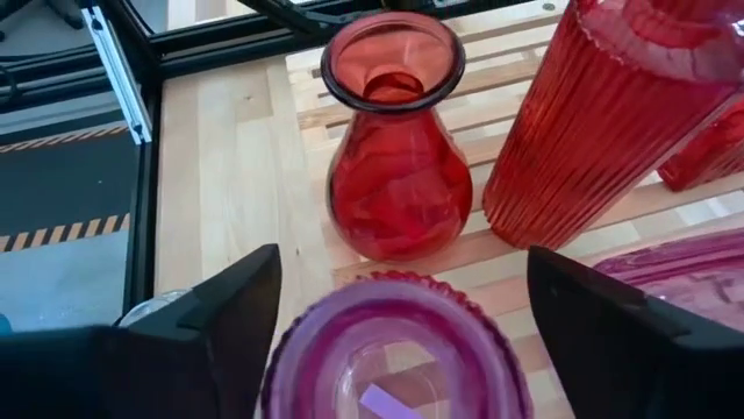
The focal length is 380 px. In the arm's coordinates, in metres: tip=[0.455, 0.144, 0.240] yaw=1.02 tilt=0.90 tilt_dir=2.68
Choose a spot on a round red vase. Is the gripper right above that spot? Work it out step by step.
Round red vase: at (396, 176)
Going straight down, the gripper lands at: (414, 375)
Offset right in the image ≈ -0.002 m
Offset up in the image ≈ 0.038 m
Image right, in the arm's axes = (cos(yaw), sin(yaw)) = (cos(1.02), sin(1.02)) = (0.523, 0.852)
Image up, in the arm's axes = (-sin(yaw), cos(yaw)) = (-0.852, 0.523)
Move = offset right * image right + offset up * image up = -0.002 * (0.523, 0.852) + 0.038 * (-0.852, 0.523) = (-0.033, 0.018) m
New position = tip + move = (0.455, 0.144) + (-0.033, 0.018) = (0.422, 0.162) m
Length of the move = sqrt((-0.033)^2 + 0.018^2) = 0.038 m
Lined up (within 0.02 m)? 0.038 >= 0.02, so no
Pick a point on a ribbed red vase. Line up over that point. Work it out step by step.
Ribbed red vase: at (605, 128)
Going straight down, the gripper lands at: (414, 375)
Offset right in the image ≈ 0.067 m
Offset up in the image ≈ 0.044 m
Image right, in the arm's axes = (cos(yaw), sin(yaw)) = (cos(1.02), sin(1.02)) = (0.523, 0.852)
Image up, in the arm's axes = (-sin(yaw), cos(yaw)) = (-0.852, 0.523)
Move = offset right * image right + offset up * image up = 0.067 * (0.523, 0.852) + 0.044 * (-0.852, 0.523) = (-0.002, 0.080) m
New position = tip + move = (0.455, 0.144) + (-0.002, 0.080) = (0.453, 0.224) m
Length of the move = sqrt((-0.002)^2 + 0.080^2) = 0.080 m
Lined up already (within 0.02 m)? 0.080 >= 0.02, so no
